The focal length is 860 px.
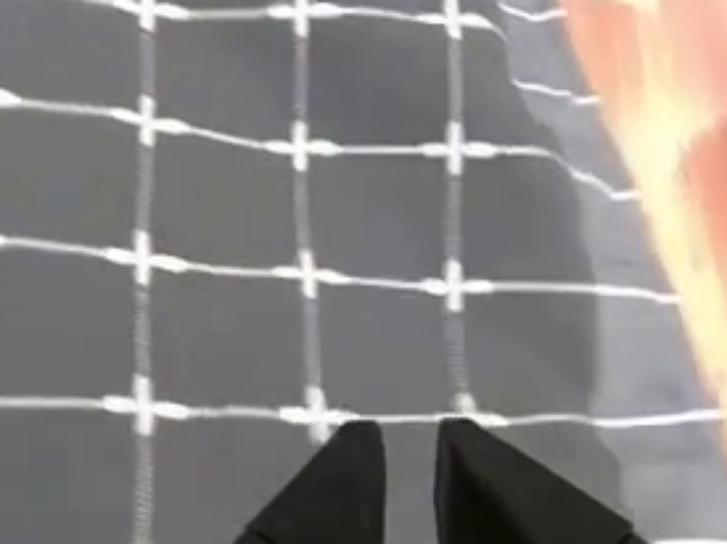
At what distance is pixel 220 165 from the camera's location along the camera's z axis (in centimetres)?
19.1

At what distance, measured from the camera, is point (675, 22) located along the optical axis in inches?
11.76

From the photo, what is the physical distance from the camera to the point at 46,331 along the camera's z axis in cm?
15.7

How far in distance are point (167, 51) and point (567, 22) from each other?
5.19 inches

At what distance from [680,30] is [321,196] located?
16.3cm

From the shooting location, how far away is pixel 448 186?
0.717 feet

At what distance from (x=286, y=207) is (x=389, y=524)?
7.3cm

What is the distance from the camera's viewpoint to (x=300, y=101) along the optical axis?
20.9 centimetres

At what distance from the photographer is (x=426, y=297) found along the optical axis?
20.1 centimetres

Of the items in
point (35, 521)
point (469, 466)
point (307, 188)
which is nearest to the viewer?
point (469, 466)

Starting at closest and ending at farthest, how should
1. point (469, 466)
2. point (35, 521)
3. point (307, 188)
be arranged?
point (469, 466) < point (35, 521) < point (307, 188)

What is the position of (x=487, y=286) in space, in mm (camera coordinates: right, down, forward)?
(29, 4, 210)

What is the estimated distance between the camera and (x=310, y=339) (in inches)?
7.16

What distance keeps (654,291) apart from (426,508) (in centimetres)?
9.8

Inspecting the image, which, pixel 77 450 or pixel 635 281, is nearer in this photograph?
pixel 77 450

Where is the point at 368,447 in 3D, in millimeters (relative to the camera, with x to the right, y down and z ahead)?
(0, 20, 95)

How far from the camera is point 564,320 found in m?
0.22

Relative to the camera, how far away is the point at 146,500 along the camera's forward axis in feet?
0.50

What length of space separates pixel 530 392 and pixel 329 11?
4.32 inches

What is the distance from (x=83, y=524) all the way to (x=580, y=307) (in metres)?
0.13

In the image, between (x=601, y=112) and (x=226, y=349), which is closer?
(x=226, y=349)

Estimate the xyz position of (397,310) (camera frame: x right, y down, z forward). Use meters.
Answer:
(0.007, 0.009, 0.195)

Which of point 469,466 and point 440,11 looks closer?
point 469,466
